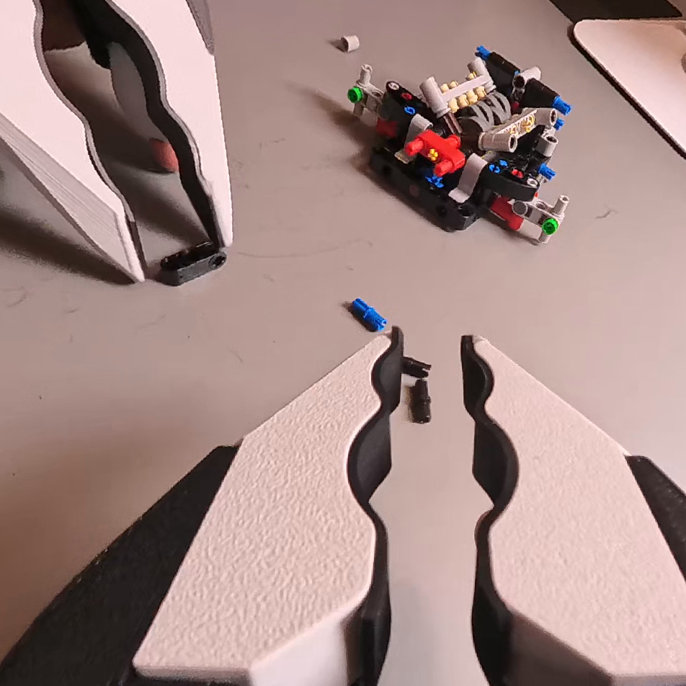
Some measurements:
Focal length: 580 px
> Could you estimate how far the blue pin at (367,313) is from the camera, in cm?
22 centimetres.
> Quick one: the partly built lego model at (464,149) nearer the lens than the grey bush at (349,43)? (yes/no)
Yes.
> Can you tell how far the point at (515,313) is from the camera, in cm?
24 centimetres.
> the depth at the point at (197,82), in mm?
217 millimetres.
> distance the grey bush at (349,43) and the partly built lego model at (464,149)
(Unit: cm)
11 centimetres.
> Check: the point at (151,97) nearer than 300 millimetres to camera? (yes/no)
Yes.
